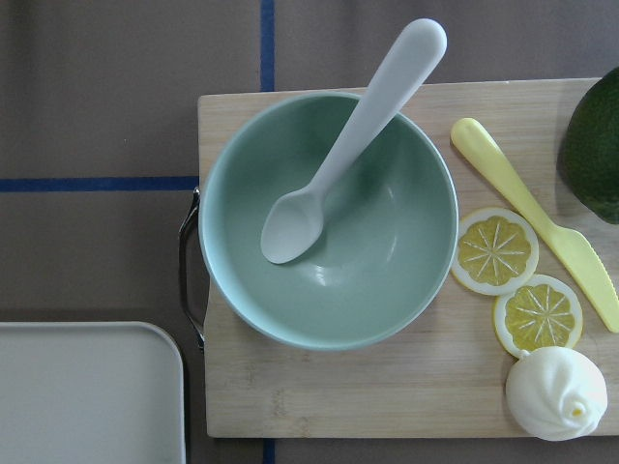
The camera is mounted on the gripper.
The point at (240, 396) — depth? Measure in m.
Approximately 0.312 m
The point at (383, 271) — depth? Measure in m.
Approximately 0.270 m
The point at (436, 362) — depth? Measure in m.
Approximately 0.305 m
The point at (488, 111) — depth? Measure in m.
Approximately 0.302 m
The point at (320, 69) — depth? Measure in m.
Approximately 0.321 m
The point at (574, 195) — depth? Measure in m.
Approximately 0.292 m
